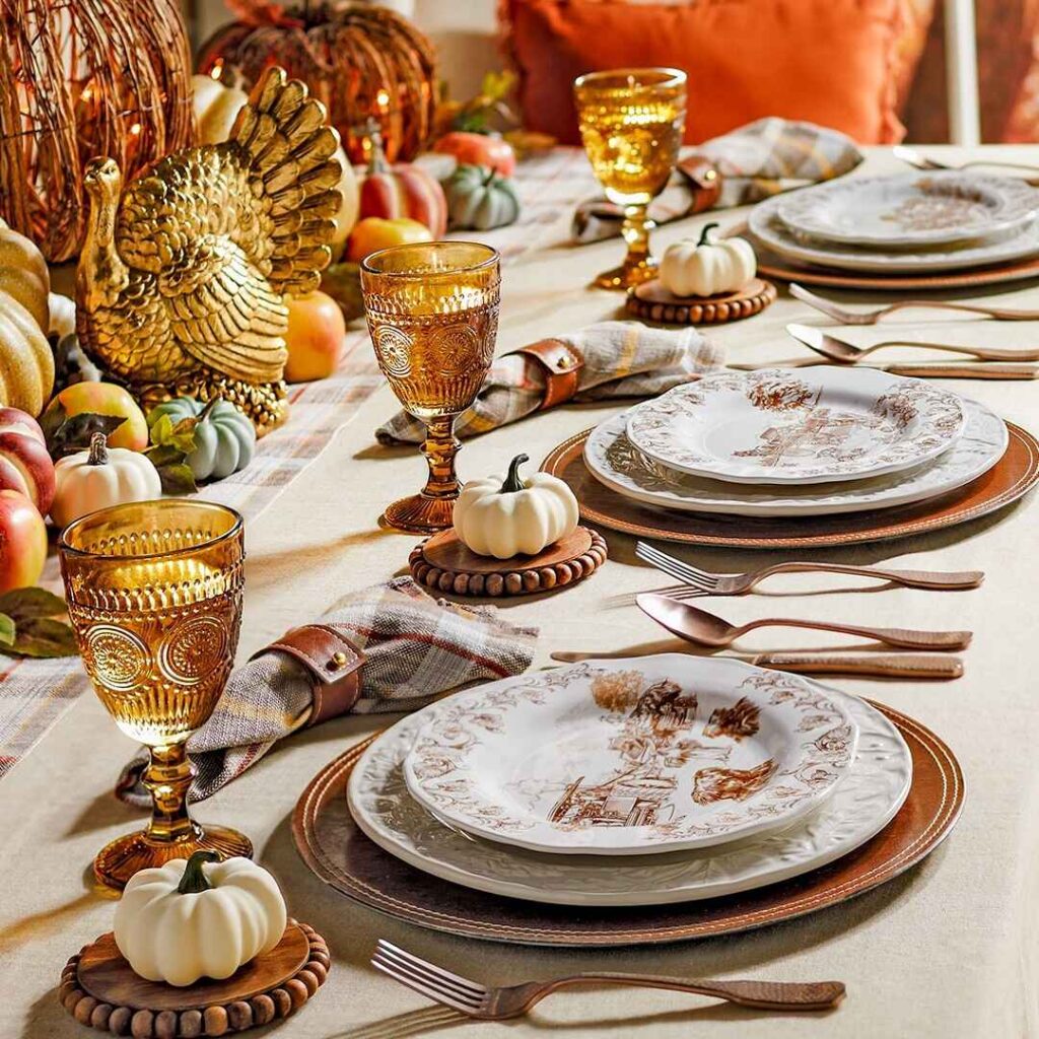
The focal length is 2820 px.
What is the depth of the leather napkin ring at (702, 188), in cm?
278.9
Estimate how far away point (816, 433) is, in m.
1.946
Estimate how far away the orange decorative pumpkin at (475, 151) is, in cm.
315.5
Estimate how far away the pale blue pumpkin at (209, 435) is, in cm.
205.5
